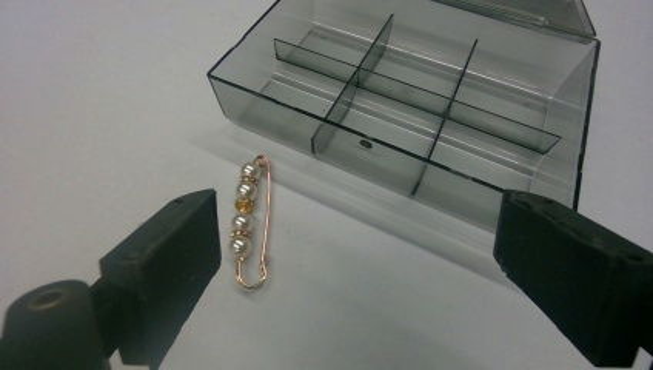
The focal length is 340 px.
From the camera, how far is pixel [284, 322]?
Roughly 0.157 m
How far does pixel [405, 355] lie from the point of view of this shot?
Roughly 0.150 m
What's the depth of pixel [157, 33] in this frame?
Roughly 0.259 m
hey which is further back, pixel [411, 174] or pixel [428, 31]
Pixel [428, 31]
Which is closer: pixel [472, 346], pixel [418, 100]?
Pixel [472, 346]
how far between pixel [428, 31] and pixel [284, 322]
Roughly 0.204 m
